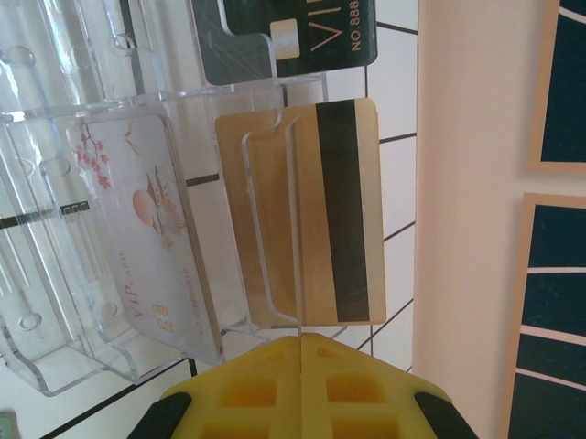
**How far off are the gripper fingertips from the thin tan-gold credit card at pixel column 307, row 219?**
1.8 inches

